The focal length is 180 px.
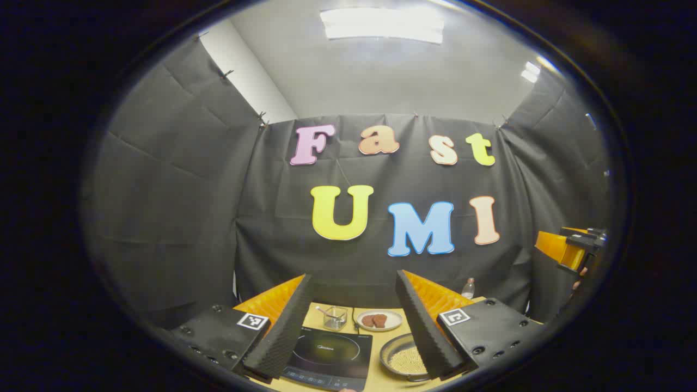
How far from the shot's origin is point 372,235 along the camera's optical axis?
2.950ft

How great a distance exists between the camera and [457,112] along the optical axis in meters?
1.98

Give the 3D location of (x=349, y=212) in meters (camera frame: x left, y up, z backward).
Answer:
(-0.005, -0.087, -0.950)

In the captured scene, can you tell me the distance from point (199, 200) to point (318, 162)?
0.78m

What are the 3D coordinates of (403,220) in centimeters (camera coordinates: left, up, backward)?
(-29.6, -13.2, -90.1)

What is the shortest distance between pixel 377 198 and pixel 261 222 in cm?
71.5

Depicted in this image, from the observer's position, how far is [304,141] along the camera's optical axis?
3.804 feet

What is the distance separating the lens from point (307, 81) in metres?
1.90

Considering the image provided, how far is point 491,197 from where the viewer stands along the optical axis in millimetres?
841

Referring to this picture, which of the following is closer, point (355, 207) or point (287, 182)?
point (355, 207)

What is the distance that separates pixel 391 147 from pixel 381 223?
1.768 feet

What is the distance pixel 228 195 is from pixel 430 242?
4.080 ft

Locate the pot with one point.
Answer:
(387,354)

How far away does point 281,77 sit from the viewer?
1.76m

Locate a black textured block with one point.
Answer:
(218,337)

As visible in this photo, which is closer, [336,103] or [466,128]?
[466,128]

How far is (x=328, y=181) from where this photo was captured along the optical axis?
3.350 feet

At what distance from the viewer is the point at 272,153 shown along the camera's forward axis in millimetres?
1161

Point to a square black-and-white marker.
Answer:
(253, 322)

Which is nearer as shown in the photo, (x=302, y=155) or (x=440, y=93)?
(x=302, y=155)
